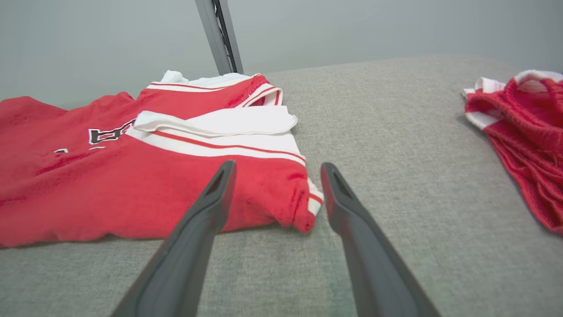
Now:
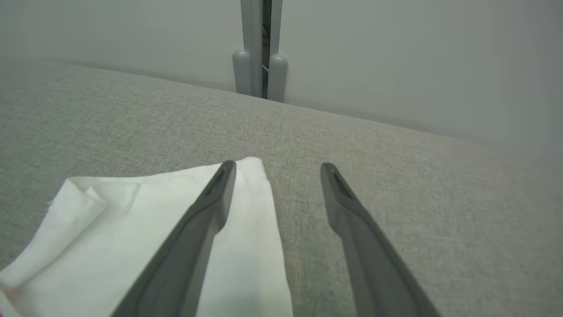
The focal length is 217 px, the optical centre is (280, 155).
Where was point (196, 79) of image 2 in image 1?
hidden
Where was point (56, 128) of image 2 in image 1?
hidden
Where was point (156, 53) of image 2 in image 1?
hidden
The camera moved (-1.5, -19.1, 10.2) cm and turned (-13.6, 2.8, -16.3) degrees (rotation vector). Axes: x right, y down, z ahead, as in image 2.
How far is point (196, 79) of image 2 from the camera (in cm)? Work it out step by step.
Match in image 1: hidden, so can't triangulate
Depth ≈ 49.6 cm
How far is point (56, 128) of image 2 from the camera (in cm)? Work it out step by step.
Match in image 1: hidden, so can't triangulate
Depth ≈ 17.4 cm
